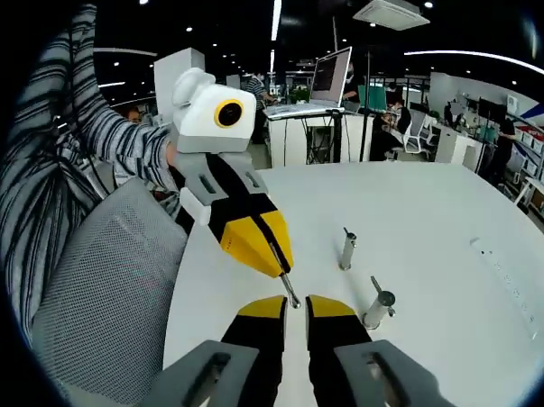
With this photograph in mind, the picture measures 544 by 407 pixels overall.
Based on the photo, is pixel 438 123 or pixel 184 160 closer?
pixel 184 160

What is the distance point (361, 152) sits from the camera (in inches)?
68.89

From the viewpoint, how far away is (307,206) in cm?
39.8

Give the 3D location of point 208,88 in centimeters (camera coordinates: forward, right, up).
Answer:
(13.1, -5.4, 9.6)

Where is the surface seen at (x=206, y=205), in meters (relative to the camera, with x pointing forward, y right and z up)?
(0.131, -0.047, -0.001)

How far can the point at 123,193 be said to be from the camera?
25.5 cm

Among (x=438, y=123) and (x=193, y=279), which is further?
(x=438, y=123)

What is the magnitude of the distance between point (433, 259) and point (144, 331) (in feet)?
1.54

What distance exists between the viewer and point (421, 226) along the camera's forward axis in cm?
30.0

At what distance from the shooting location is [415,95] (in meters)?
3.42

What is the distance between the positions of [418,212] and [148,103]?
5481 mm

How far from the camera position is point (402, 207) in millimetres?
360

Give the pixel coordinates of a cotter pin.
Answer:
[288,286]

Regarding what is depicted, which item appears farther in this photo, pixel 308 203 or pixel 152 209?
pixel 308 203

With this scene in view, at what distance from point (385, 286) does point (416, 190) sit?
1.162ft

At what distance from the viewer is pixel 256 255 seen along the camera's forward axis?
0.12 metres

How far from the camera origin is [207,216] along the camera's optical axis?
0.439 feet

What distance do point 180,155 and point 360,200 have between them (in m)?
0.38
